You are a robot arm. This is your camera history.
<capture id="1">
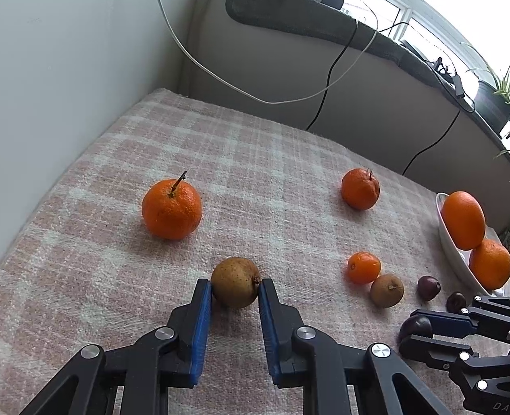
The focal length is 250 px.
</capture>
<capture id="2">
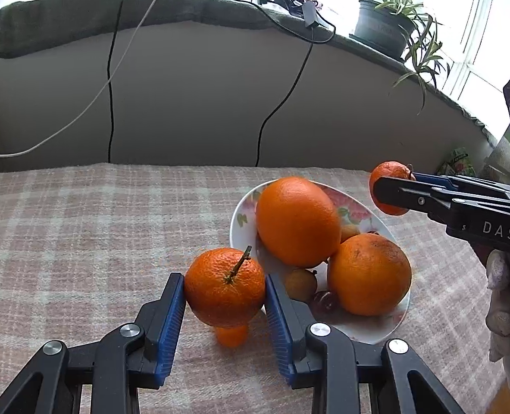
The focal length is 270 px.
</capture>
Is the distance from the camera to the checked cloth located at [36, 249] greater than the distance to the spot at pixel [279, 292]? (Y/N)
Y
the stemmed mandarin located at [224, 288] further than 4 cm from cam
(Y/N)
Y
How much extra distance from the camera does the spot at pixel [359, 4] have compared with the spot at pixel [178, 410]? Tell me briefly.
32.6 cm, approximately.
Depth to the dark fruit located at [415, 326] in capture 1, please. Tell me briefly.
Maybe 13.2 cm.
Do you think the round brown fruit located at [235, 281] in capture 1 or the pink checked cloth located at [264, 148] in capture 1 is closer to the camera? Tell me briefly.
The round brown fruit is the nearer one.
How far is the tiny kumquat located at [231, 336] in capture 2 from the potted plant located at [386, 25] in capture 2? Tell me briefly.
Around 61.8 cm, point to point.
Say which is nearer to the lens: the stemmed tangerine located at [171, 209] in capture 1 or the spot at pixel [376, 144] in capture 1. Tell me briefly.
the stemmed tangerine located at [171, 209] in capture 1
